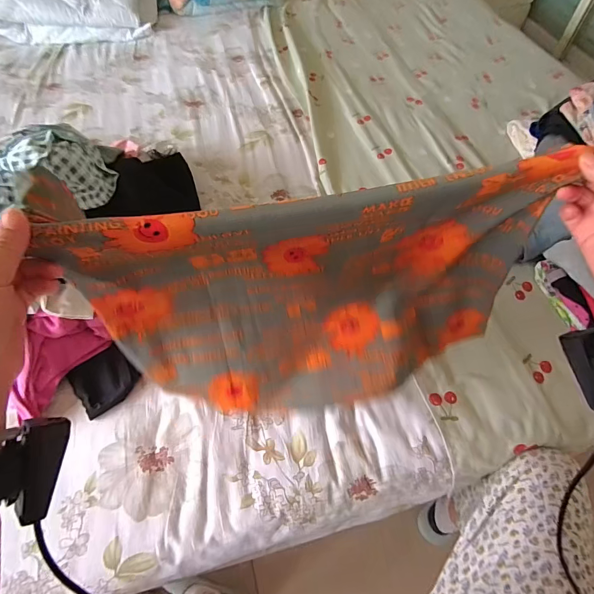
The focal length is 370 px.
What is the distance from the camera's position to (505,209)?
1.244 ft

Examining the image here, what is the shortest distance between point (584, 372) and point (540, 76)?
1.081 metres

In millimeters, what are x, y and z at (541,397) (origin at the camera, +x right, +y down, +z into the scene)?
(380, 156, 578)

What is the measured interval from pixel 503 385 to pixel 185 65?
1185mm

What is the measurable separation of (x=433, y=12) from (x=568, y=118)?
0.845m

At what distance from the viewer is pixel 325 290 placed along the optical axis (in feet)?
1.538

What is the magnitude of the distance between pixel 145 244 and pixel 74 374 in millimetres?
415

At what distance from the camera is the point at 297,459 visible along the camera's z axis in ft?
1.757

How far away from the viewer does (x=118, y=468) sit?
21.02 inches

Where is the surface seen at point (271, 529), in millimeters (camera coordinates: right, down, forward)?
(-35, 317, 514)

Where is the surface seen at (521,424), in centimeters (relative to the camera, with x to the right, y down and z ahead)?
(33.8, 19.2, 56.2)

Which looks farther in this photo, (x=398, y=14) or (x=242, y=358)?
(x=398, y=14)

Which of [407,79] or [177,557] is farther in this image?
[407,79]

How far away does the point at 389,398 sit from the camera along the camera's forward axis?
22.93 inches

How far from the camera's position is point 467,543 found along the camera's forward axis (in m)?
0.516

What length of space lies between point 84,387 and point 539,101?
1259 mm

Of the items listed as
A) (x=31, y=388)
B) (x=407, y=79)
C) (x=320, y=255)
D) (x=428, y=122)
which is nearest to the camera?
(x=320, y=255)

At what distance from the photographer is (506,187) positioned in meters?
0.333

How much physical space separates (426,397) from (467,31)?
4.079 feet

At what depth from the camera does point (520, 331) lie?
0.650 meters

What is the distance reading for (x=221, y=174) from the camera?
0.862 m

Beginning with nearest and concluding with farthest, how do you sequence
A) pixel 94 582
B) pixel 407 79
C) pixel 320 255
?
pixel 320 255
pixel 94 582
pixel 407 79

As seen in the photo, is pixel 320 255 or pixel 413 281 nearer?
pixel 320 255
